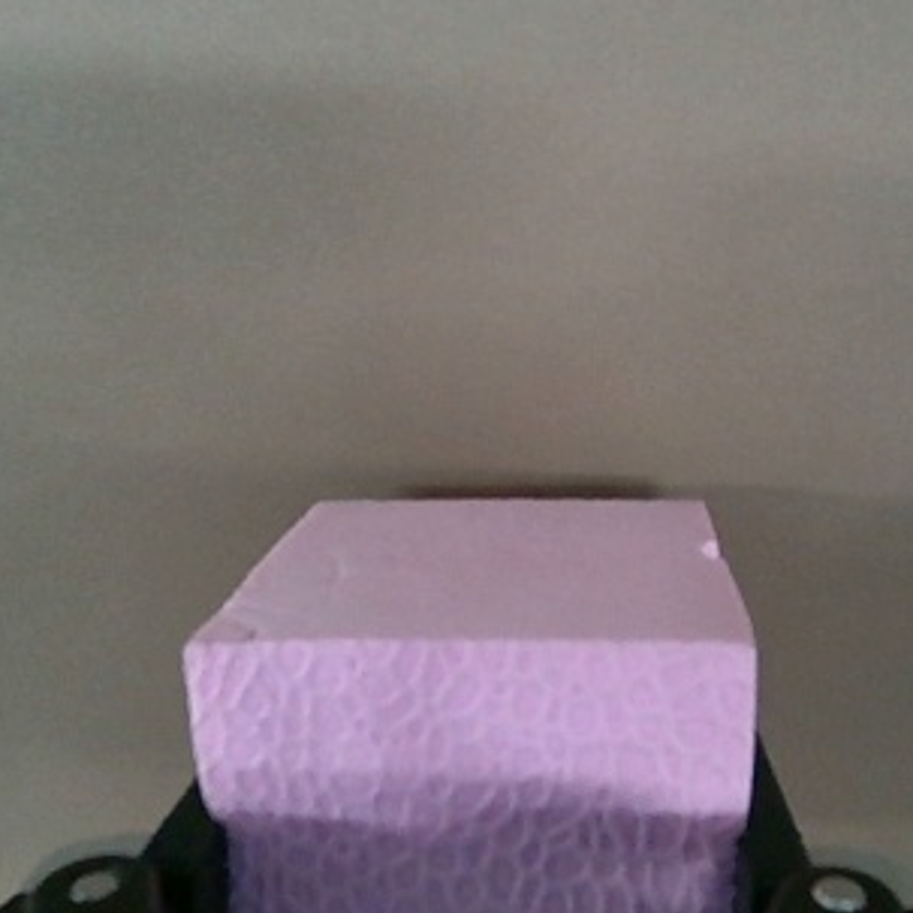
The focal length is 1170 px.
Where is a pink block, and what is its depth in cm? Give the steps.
Position in the image: (477, 709)
Endpoints: (206, 792), (748, 792)
Size in the image = 748 - 206 = 542 px
Actual size: about 5.7 cm
Depth = focal length * actual size / size in the image = 1170 * 5.7 / 542 = 12.3 cm
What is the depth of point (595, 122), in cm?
17.0
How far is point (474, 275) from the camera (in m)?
0.18
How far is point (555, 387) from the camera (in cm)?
18.6
